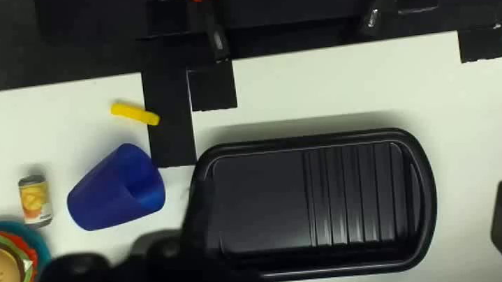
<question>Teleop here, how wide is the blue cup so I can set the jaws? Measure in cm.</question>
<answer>6.7 cm</answer>
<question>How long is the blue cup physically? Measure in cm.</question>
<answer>10.1 cm</answer>
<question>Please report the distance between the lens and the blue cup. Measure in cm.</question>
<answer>51.4 cm</answer>
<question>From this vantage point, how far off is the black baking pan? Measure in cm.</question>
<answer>55.8 cm</answer>
